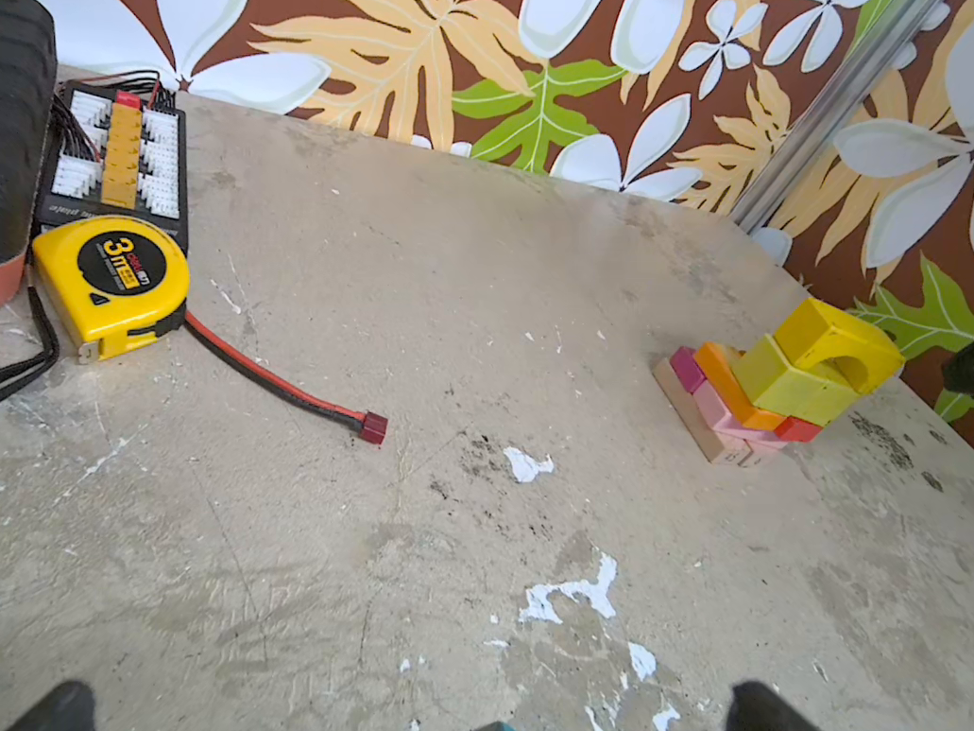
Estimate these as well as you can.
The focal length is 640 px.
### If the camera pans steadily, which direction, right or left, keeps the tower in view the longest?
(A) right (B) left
(A)

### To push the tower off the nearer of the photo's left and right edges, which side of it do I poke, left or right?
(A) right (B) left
(B)

